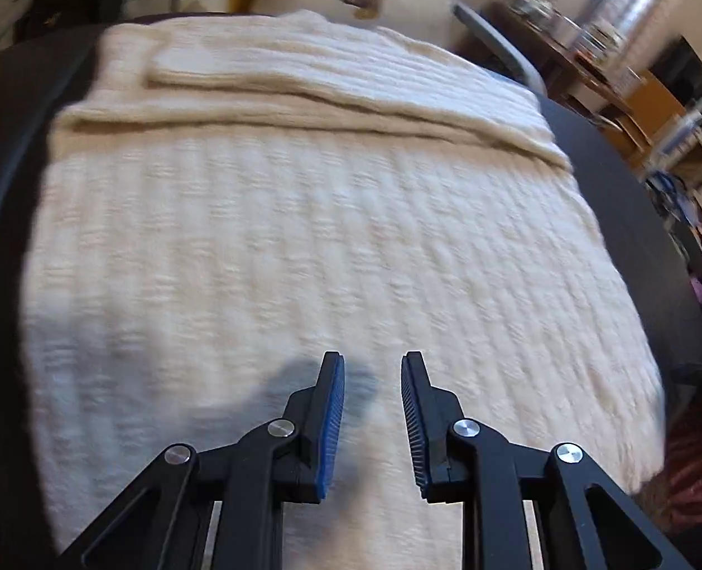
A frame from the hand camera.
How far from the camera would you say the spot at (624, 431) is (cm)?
15.9 centimeters

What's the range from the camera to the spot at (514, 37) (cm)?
94.5 centimeters

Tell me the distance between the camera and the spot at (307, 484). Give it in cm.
6.7 centimeters

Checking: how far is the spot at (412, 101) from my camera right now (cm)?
21.3 centimeters

